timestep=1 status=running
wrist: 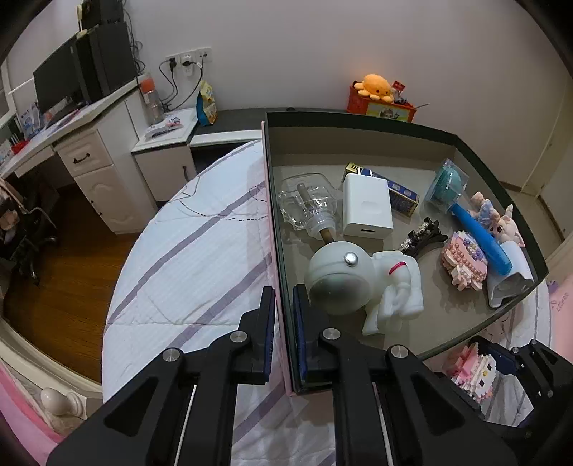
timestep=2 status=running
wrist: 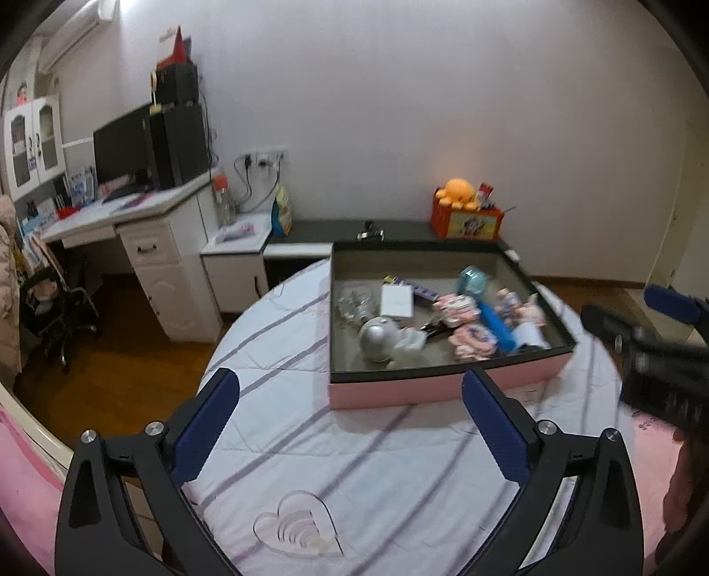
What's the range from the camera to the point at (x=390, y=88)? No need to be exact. Maybe 981 millimetres.
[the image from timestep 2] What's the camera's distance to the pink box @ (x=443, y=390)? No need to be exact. 232 millimetres or so.
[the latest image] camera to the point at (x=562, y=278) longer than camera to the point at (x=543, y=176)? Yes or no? yes
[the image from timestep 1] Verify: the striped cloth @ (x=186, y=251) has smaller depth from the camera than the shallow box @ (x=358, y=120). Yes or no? yes
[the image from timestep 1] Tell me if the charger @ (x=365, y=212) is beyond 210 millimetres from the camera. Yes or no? no
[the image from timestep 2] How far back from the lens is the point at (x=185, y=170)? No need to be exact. It's roughly 938 millimetres from the lens.
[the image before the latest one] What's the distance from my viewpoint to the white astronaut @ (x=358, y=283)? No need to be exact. It's 105 millimetres away.
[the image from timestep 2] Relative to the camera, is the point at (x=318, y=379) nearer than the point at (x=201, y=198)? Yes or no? yes
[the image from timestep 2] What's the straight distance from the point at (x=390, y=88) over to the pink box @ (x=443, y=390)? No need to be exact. Around 1268 millimetres, point to point.
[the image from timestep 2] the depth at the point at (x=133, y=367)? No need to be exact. Roughly 1040 millimetres.
